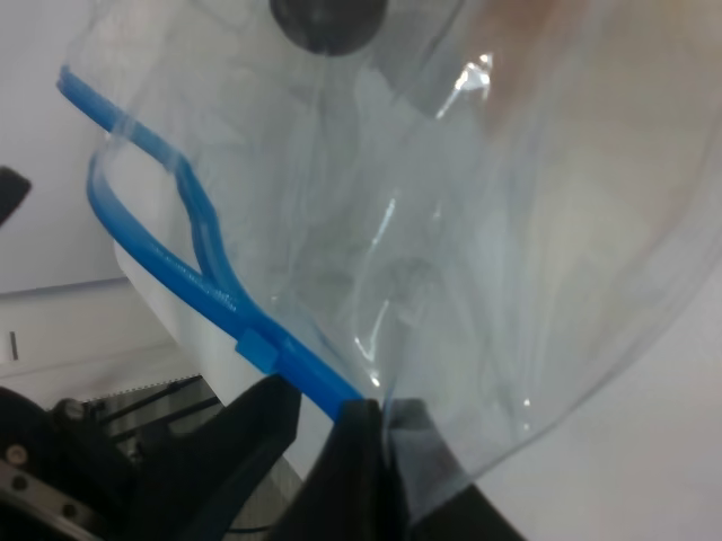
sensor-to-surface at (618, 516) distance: 8.2 inches.
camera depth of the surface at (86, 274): 40.4 inches.
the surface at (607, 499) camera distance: 8.3 inches.
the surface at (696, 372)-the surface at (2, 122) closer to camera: The surface at (696, 372).
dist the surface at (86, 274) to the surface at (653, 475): 38.1 inches.
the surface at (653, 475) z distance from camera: 7.7 inches.
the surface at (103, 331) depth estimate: 62.0 inches.
